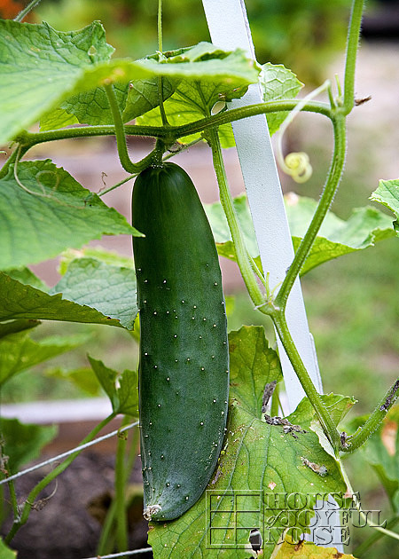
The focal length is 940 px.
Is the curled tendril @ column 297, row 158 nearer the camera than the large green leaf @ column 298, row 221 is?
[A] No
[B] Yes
B

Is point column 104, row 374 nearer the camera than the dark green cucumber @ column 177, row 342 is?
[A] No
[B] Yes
A

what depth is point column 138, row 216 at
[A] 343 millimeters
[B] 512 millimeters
B

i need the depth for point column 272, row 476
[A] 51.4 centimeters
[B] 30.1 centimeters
A

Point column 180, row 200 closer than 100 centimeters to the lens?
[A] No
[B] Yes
B

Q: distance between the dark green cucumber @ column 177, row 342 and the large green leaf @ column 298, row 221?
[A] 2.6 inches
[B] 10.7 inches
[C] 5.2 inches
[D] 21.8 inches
B

